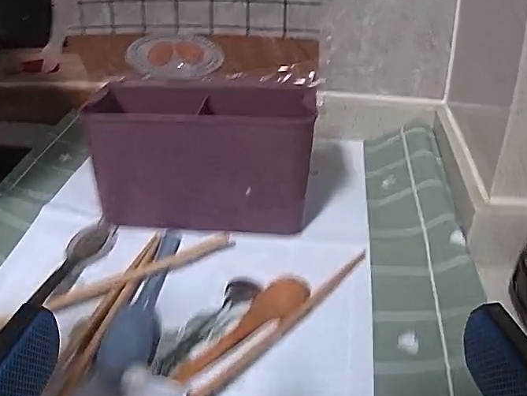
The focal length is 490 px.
<question>Suppose the black-handled metal spoon at [84, 250] was accidentally set down in the orange wooden spoon at [257, 317]'s spot. To return it, should it go right or left in this view?</question>
<answer>Left.</answer>
<question>In a left-right flipped copy of this picture, which side would the orange wooden spoon at [257, 317] be on relative to the blue spoon at [131, 333], right or left?</question>
<answer>Left.</answer>
<question>If you covered the left half of this photo with your hand, would most of the blue spoon at [131, 333] still be visible?</question>
<answer>No.</answer>
<question>Would shoving the black-handled metal spoon at [84, 250] rightward bring it closer to the middle of the picture?</question>
<answer>Yes.</answer>
